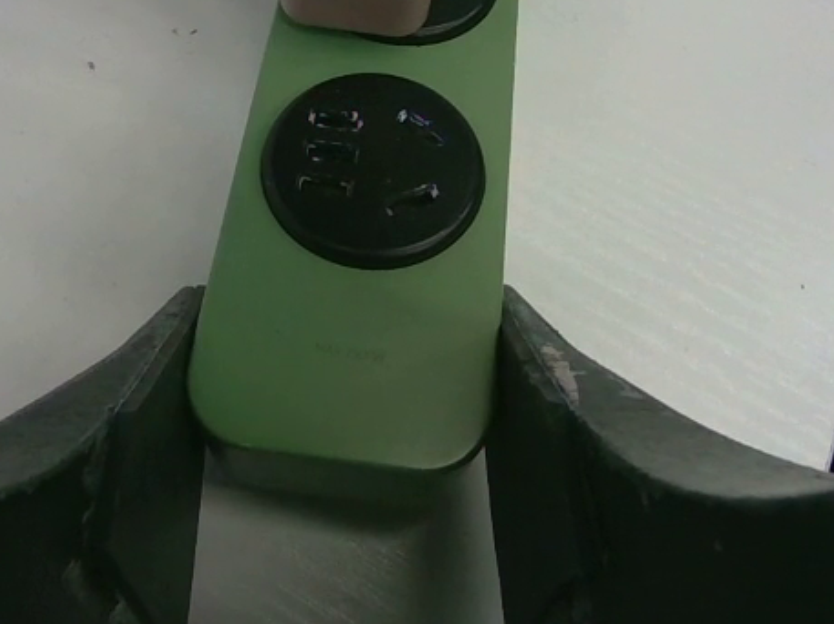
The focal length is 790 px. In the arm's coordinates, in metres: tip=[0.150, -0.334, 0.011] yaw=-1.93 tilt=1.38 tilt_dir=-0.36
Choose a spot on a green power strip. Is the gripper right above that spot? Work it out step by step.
Green power strip: at (340, 374)
Spot straight below the gripper: (350, 303)
Gap right in the image ≈ -0.002 m
Gap up in the image ≈ -0.022 m
Image right, in the arm's axes = (cos(yaw), sin(yaw)) = (cos(-1.93), sin(-1.93)) = (-0.352, -0.936)
Image up, in the arm's axes = (-sin(yaw), cos(yaw)) = (0.936, -0.352)
Move = gap right × image right + gap up × image up = -0.002 × (-0.352, -0.936) + (-0.022) × (0.936, -0.352) = (-0.020, 0.010) m
Target = tip + move = (0.150, -0.334) + (-0.020, 0.010) = (0.130, -0.324) m
Length of the move = √((-0.020)² + 0.010²) = 0.022 m
Lined up (within 0.02 m)? 0.022 ≥ 0.02, so no
